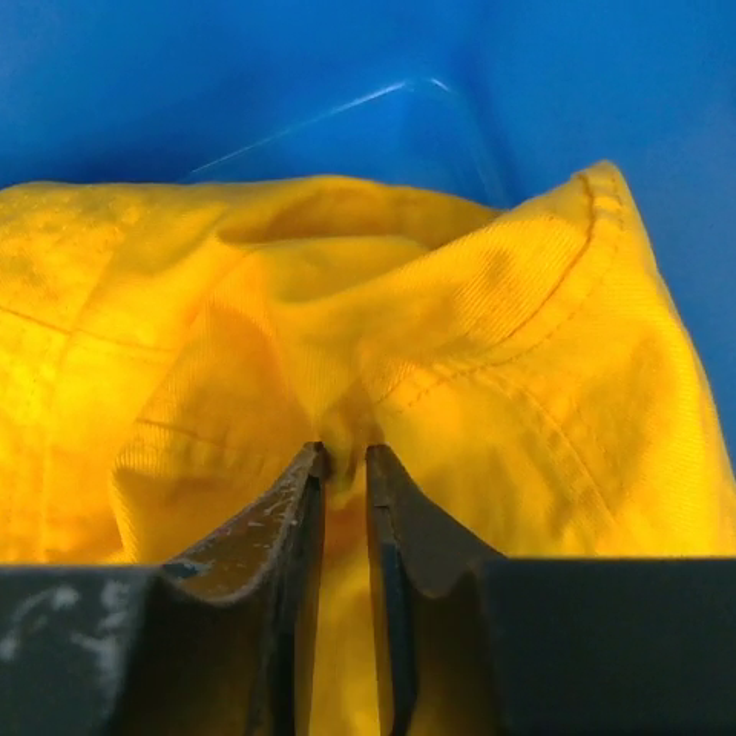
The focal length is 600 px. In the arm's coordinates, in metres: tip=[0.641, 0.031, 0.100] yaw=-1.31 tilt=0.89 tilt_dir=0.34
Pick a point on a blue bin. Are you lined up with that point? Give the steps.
Blue bin: pixel (718, 100)
Where the gripper would land if it went straight down: (346, 454)
Error right in the picture ≈ 0.070 m
Error up in the picture ≈ 0.069 m
Picture right, in the arm's axes = (cos(yaw), sin(yaw)) = (cos(-1.31), sin(-1.31)) = (0.258, -0.966)
Picture up, in the arm's axes = (-sin(yaw), cos(yaw)) = (0.966, 0.258)
Move = error right × picture right + error up × picture up = 0.070 × (0.258, -0.966) + 0.069 × (0.966, 0.258) = (0.085, -0.050) m
Target = tip + move = (0.641, 0.031) + (0.085, -0.050) = (0.726, -0.019) m
Distance to move = √(0.085² + (-0.050)²) = 0.099 m
Lined up (within 0.02 m)? 0.099 ≥ 0.02, so no
